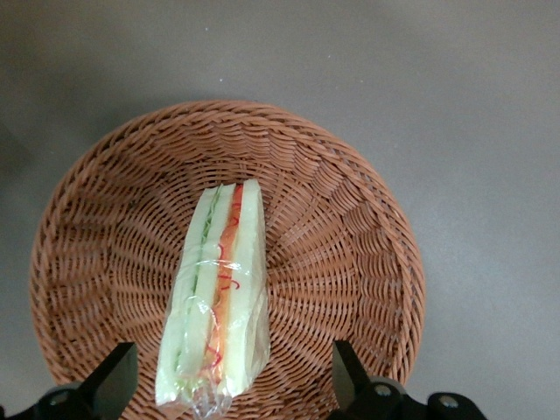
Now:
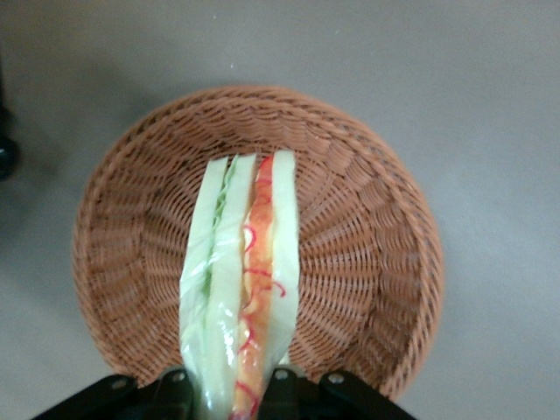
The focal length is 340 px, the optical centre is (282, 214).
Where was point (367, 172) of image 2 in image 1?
[355, 197]
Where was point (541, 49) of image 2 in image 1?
[516, 92]
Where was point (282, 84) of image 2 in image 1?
[271, 102]
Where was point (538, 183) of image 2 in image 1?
[511, 216]
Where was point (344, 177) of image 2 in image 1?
[329, 200]
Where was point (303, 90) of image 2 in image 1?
[292, 110]
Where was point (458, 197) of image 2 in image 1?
[437, 226]
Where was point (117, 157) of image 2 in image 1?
[91, 164]
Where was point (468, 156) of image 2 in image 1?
[448, 186]
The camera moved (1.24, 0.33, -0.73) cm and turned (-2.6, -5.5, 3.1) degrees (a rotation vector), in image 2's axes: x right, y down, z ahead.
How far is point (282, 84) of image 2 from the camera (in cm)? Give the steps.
Match in image 1: (271, 102)
Lens distortion: small
Without the rotation = (271, 102) rotated by (2.6, 5.5, -3.1) degrees = (297, 84)
Disparity in x = 297 - 282 = 15 px
Pixels from centre = 297 - 282 = 15 px
Depth = (focal length * move right - pixels from centre * move ahead) / disparity = (340 * 1.24 - 15 * (-0.73)) / 15 = (421.6 - (-10.95)) / 15 = 432.55 / 15 = 28.8 cm
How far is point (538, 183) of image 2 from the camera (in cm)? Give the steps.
Match in image 1: (511, 216)
Lens distortion: small
Without the rotation = (511, 216) rotated by (2.6, 5.5, -3.1) degrees = (562, 186)
Disparity in x = 562 - 538 = 24 px
Pixels from centre = 562 - 282 = 280 px
Depth = (focal length * move right - pixels from centre * move ahead) / disparity = (340 * 1.24 - 280 * (-0.73)) / 24 = (421.6 - (-204.4)) / 24 = 626 / 24 = 26.1 cm
